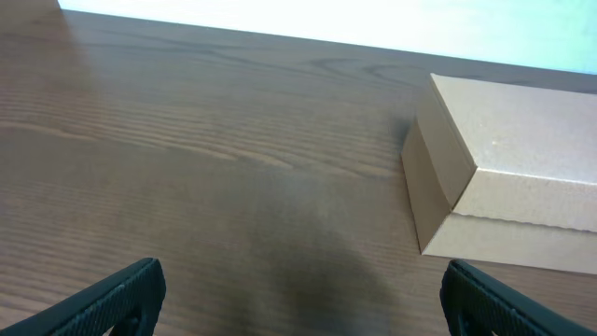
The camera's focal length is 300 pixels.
(1) Which of the spot at pixel <459, 280> and the box located at <504, 196> is the camera farther from?
Solution: The box located at <504, 196>
(2) Could you estimate how far the spot at pixel <324, 250> is from the camera?
Solution: 25.7 cm
(3) How far apart are the spot at pixel <200, 253> and the spot at pixel <18, 234> in real space, point to point?
Solution: 15.1 cm
(4) Can you measure the spot at pixel <210, 176> to the box located at <504, 196>?
Solution: 25.1 cm
(5) Which is closer: the spot at pixel <516, 293>, the spot at pixel <18, 234>?
Solution: The spot at pixel <516, 293>
(6) how far the spot at pixel <516, 293> from the spot at pixel <459, 280>
Solution: 1.6 cm
(7) depth check: the spot at pixel <267, 46> vs the spot at pixel <210, 176>, which is farther
Solution: The spot at pixel <267, 46>
